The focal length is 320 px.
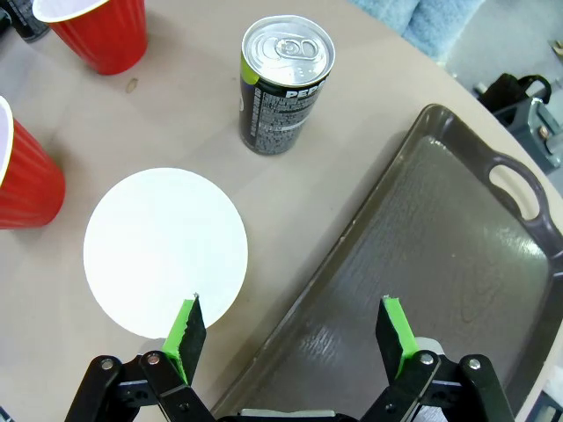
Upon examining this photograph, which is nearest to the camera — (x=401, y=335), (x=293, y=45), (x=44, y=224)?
(x=401, y=335)

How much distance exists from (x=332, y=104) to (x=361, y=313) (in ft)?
0.61

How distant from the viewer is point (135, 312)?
183 mm

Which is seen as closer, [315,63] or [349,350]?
[315,63]

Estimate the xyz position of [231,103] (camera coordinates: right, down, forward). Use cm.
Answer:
(-4.8, -10.1, 26.8)

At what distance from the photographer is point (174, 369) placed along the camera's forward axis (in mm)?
85

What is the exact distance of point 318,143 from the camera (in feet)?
0.89

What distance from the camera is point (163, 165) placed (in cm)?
25.1

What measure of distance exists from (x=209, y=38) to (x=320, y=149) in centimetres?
15.9

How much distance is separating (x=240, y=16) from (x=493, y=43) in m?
1.54

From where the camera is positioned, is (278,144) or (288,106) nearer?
(288,106)

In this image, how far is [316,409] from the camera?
0.23 meters

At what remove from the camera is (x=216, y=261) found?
0.646 feet

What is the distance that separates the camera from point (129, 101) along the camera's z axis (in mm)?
256

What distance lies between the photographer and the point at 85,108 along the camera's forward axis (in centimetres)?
24.9

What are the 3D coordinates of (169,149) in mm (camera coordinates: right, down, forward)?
(-98, -58, 254)

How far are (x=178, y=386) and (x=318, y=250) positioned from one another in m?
0.19

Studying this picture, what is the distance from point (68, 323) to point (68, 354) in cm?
2.9

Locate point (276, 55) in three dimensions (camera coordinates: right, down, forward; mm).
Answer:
(-5, -86, 155)

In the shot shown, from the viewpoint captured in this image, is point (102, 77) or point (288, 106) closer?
point (288, 106)

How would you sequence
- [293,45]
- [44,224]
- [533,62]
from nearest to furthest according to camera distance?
[293,45] < [44,224] < [533,62]

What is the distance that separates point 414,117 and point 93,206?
0.31 meters

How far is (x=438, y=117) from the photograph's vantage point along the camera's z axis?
27.0cm
